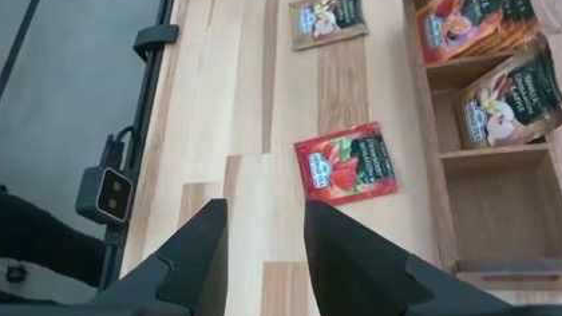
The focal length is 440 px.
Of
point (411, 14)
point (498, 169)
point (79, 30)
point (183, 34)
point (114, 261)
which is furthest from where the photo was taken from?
point (79, 30)

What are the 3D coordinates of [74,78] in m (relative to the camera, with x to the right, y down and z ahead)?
(-0.932, -0.358, 1.844)

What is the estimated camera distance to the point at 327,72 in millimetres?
429

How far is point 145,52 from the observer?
52.1cm

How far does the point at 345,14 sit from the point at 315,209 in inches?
15.25

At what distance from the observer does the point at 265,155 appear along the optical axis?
41.0 centimetres

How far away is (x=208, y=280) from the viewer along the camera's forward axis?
0.070m

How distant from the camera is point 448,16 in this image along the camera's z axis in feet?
1.177

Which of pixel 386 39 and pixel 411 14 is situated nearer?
pixel 411 14

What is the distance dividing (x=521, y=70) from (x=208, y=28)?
0.324m

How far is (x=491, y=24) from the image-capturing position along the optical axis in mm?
325

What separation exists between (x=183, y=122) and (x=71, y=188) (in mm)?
1334

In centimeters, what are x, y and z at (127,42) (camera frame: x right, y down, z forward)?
(-67.8, -51.2, 183.5)

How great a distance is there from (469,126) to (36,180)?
5.654 ft

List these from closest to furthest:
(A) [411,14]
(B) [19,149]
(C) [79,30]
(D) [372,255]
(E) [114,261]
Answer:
(D) [372,255] → (A) [411,14] → (E) [114,261] → (B) [19,149] → (C) [79,30]

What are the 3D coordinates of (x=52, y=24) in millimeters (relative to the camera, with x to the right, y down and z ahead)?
(-1173, -685, 2075)

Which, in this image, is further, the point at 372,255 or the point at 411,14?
the point at 411,14

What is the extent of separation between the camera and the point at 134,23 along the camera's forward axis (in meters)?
1.879

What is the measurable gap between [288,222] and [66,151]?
155.9 centimetres

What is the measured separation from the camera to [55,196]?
1.585 meters

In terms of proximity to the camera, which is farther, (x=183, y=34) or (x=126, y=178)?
(x=183, y=34)

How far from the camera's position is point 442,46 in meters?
0.360

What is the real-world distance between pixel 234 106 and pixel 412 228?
0.205 meters
